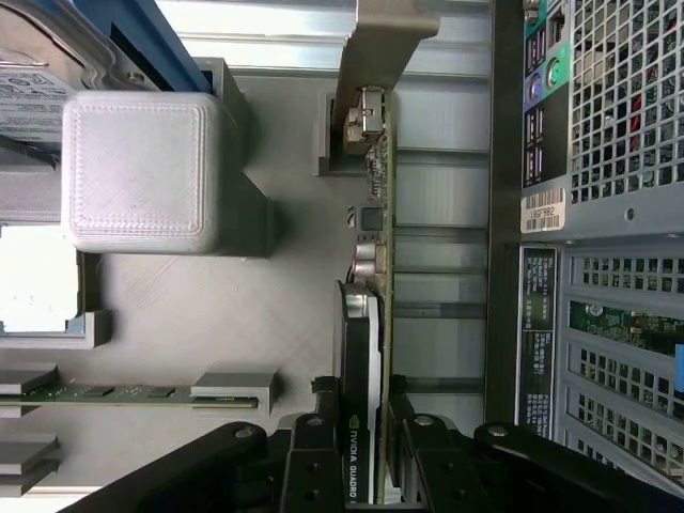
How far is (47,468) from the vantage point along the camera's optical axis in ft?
0.669

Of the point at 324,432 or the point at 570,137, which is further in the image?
the point at 570,137

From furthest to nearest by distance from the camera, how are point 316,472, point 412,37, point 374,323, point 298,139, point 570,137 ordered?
point 298,139 > point 570,137 > point 374,323 > point 412,37 > point 316,472

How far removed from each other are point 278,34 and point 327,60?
0.094 feet

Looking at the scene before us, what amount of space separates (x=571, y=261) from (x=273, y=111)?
0.532 feet

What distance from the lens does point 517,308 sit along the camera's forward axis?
20.3 cm

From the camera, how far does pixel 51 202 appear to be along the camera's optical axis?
20.7cm

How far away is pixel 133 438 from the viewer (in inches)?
8.38

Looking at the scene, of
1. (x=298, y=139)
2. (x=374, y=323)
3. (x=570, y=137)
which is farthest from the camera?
(x=298, y=139)

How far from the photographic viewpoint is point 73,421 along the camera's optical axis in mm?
212

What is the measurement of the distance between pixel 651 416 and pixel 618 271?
53 millimetres

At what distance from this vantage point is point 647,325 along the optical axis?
14.7cm

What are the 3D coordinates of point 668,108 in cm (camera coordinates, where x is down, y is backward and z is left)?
(-4.3, -11.7, -9.2)

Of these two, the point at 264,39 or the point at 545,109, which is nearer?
the point at 545,109

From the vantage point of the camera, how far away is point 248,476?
0.306ft

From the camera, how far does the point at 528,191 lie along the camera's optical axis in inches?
7.69

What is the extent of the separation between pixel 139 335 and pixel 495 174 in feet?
0.636

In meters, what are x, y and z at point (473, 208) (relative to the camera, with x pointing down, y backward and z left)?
(-0.028, -0.220, -0.070)

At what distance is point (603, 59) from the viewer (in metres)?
0.144

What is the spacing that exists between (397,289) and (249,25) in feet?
0.514

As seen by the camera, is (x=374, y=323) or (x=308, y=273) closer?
(x=374, y=323)

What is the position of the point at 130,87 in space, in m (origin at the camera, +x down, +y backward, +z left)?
(-0.053, -0.127, 0.064)

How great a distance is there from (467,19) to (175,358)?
0.759ft
